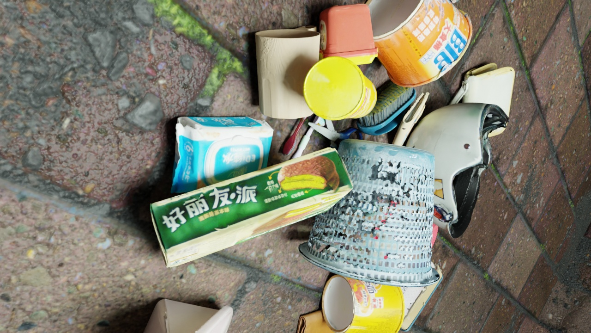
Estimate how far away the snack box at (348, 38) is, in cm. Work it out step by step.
Edge pixels: (357, 3), (357, 65)
Physical span across the line of sight: about 8.7 cm
Span in pixels = 65 - 3 = 62 px
Focal length: about 420 px
Distance = focal length * physical span / span in pixels = 420 * 8.7 / 62 = 58.9 cm
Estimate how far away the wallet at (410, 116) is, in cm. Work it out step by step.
Edge pixels: (427, 92), (394, 144)
Physical span across the line of sight: about 11.7 cm
Span in pixels = sqrt((427 - 394)^2 + (144 - 92)^2) = 62 px
Distance = focal length * physical span / span in pixels = 420 * 11.7 / 62 = 79.3 cm
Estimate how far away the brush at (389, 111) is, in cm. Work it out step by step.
Edge pixels: (403, 87), (369, 134)
Physical span across the line of sight: about 10.3 cm
Span in pixels = sqrt((403 - 369)^2 + (134 - 87)^2) = 58 px
Distance = focal length * physical span / span in pixels = 420 * 10.3 / 58 = 74.6 cm
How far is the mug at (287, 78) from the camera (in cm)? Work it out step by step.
Edge pixels: (288, 28), (288, 119)
Physical span across the line of sight: about 12.4 cm
Span in pixels = 119 - 28 = 91 px
Distance = focal length * physical span / span in pixels = 420 * 12.4 / 91 = 57.2 cm
